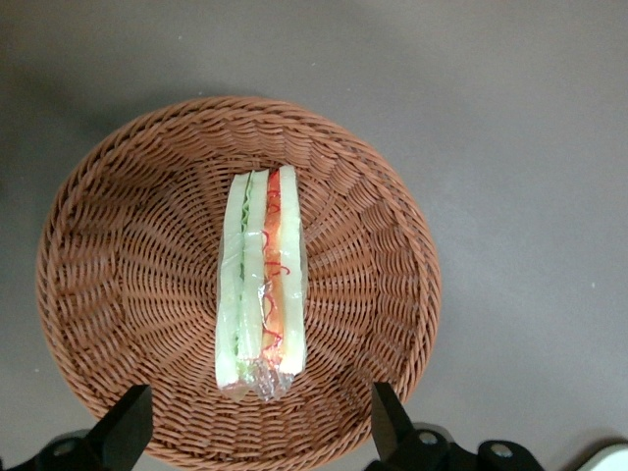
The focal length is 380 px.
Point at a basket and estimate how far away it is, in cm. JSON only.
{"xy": [98, 284], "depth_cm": 30.3}
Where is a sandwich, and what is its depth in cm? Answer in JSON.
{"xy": [263, 284], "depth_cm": 22.1}
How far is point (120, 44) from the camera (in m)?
0.29
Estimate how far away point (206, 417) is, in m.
0.33
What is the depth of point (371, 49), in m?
0.29
